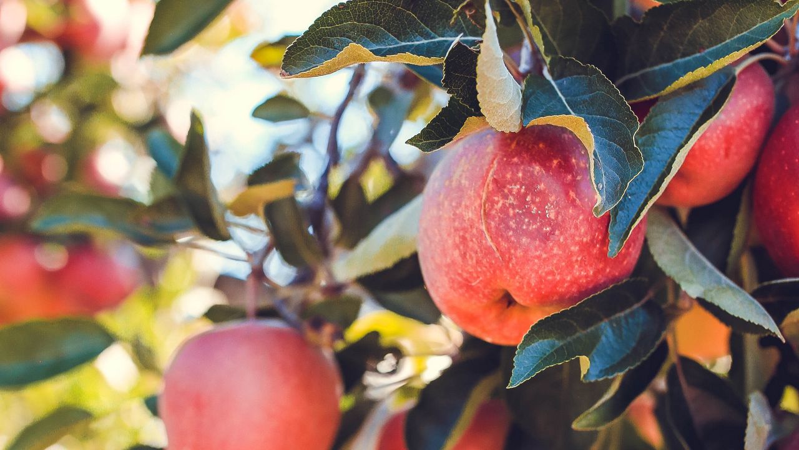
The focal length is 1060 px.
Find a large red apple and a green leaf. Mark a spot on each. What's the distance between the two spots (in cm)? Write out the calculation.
Large red apple: pixel (514, 231), depth ≈ 33.6 cm
Green leaf: pixel (667, 147), depth ≈ 33.6 cm
Offset in the image plane ≈ 5.5 cm
Depth offset = 33.6 − 33.6 = 0.0 cm
Total distance = √(offset in the image plane² + depth offset²) = √(5.5² + 0.0²) = 5.5 cm
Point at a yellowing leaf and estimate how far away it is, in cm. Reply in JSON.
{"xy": [382, 244], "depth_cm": 42.2}
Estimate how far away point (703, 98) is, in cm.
34.9
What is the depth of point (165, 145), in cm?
54.0
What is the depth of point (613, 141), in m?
0.31
